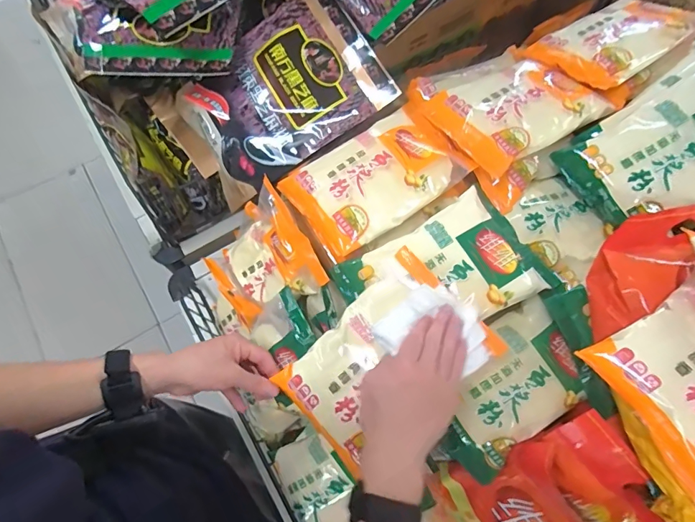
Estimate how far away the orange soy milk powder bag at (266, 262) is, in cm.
60.6
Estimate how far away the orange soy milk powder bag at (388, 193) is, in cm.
57.6
